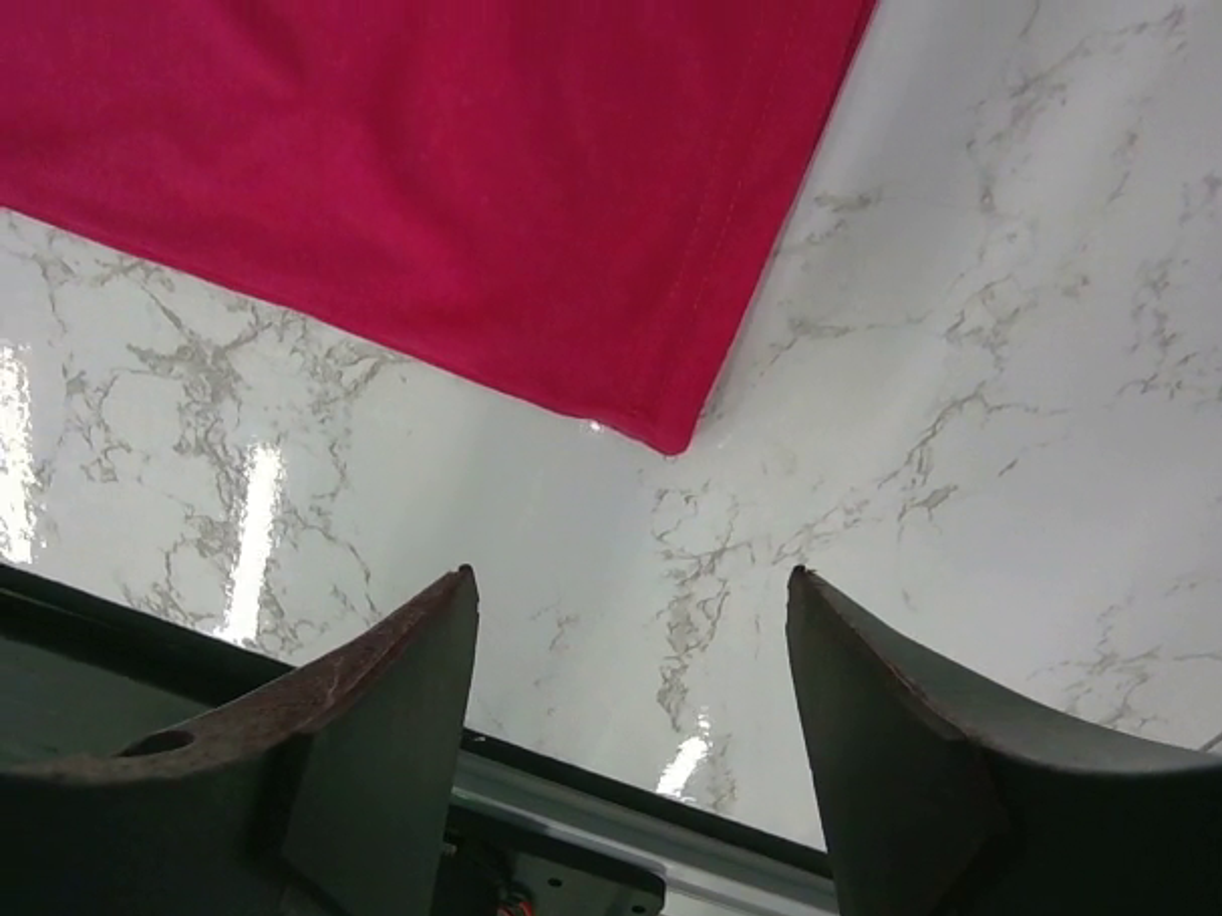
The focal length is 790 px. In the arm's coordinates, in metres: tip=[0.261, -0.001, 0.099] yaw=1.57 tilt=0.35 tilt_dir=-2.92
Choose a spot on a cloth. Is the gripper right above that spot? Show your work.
Cloth: at (534, 196)
Spot straight below the gripper: (657, 403)
Offset right in the image ≈ -0.032 m
Offset up in the image ≈ 0.057 m
Image right, in the arm's axes = (cos(yaw), sin(yaw)) = (cos(1.57), sin(1.57)) = (0.001, 1.000)
Image up, in the arm's axes = (-sin(yaw), cos(yaw)) = (-1.000, 0.001)
Move = offset right · image right + offset up · image up = -0.032 · (0.001, 1.000) + 0.057 · (-1.000, 0.001) = (-0.057, -0.032) m
New position = tip + move = (0.261, -0.001) + (-0.057, -0.032) = (0.204, -0.033) m
Length of the move = √((-0.057)² + (-0.032)²) = 0.065 m
Lined up (within 0.02 m)? 0.065 ≥ 0.02, so no
